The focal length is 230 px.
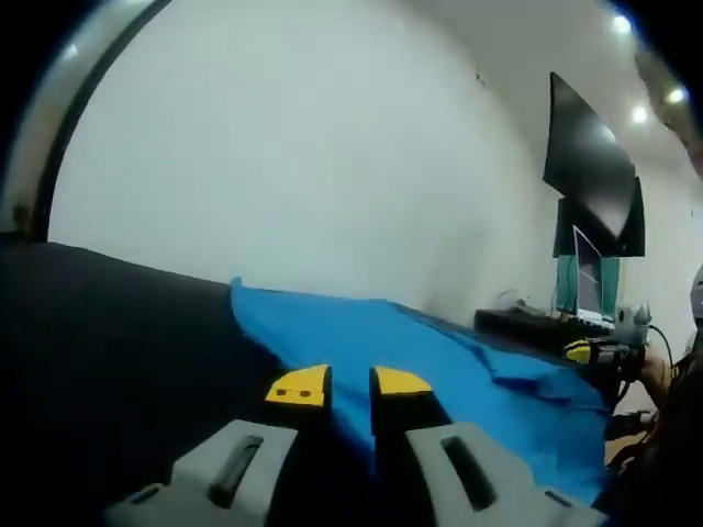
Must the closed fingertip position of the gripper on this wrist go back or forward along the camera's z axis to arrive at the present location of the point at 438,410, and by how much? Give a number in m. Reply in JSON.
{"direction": "back", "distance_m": 0.055}

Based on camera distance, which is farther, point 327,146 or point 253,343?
point 327,146

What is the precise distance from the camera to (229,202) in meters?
0.500

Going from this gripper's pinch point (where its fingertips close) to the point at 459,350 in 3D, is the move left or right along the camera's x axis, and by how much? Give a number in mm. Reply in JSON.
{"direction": "right", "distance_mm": 183}

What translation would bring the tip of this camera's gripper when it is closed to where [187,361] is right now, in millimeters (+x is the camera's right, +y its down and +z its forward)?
(-144, 34, 25)

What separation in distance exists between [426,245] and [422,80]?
765 millimetres

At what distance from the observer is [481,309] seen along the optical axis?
1260 millimetres

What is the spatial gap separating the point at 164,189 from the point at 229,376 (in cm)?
51.0

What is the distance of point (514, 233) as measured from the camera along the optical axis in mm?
1361

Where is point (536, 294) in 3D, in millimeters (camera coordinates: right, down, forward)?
(1735, 293, 1744)

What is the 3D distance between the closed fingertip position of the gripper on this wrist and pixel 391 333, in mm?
291

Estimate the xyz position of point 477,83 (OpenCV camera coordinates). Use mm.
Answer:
(790, -1185, 1026)

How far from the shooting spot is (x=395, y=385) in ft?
0.293

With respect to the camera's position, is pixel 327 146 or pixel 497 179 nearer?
pixel 327 146

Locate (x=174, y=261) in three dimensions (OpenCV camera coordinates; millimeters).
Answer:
(-444, -6, 438)

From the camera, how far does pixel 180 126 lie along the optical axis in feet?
1.249

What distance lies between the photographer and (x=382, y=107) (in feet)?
2.279

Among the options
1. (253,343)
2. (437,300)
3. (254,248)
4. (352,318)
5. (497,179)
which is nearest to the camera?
(253,343)

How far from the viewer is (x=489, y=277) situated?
1.235 metres

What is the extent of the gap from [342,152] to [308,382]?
677 mm

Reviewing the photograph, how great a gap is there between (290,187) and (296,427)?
23.71 inches

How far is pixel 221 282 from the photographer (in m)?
0.483

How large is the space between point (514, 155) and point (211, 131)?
181.9cm

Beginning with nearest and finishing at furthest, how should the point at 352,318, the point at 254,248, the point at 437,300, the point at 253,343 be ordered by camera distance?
the point at 253,343 → the point at 352,318 → the point at 254,248 → the point at 437,300

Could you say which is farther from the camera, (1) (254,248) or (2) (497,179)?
(2) (497,179)

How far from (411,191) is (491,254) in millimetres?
746

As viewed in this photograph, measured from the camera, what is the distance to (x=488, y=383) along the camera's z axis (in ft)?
0.791
